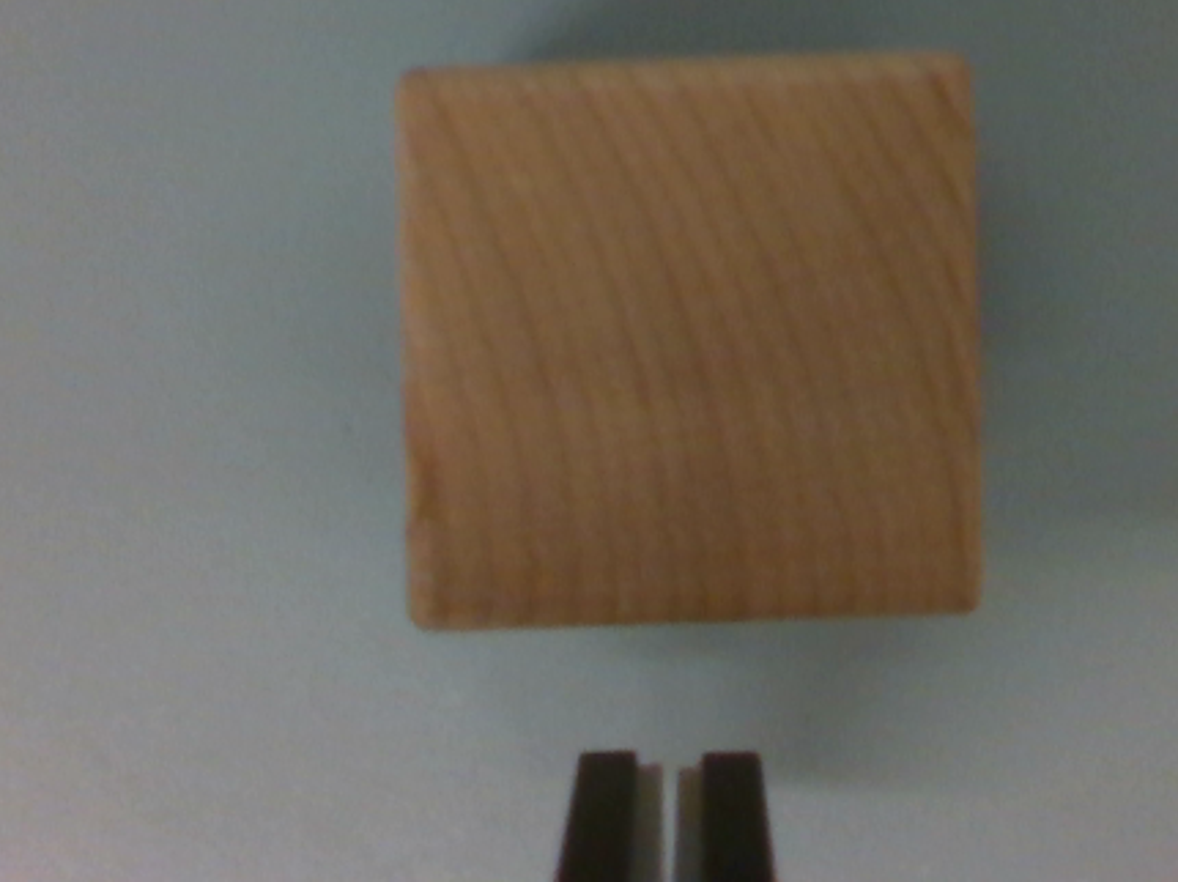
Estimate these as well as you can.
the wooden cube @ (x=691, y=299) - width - 4.3 centimeters
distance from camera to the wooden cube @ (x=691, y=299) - 12.6 centimeters
